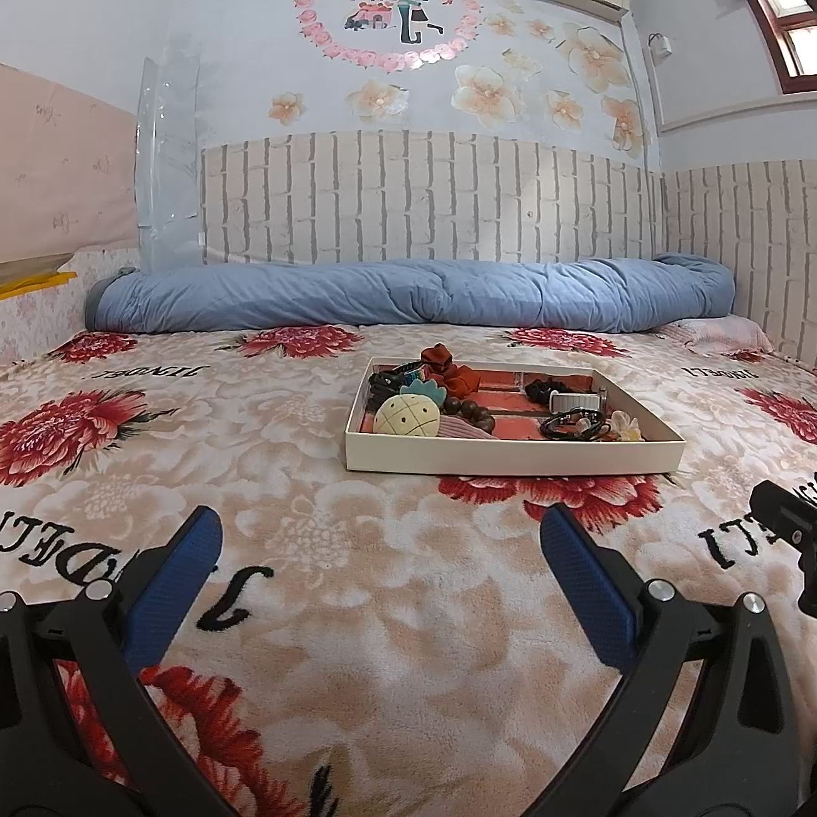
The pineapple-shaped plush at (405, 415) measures 2.2 in across.
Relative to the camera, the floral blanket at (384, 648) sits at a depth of 6.5 in.
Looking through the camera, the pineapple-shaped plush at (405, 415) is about 13.0 in away.
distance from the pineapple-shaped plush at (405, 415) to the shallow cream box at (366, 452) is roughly 1.8 in
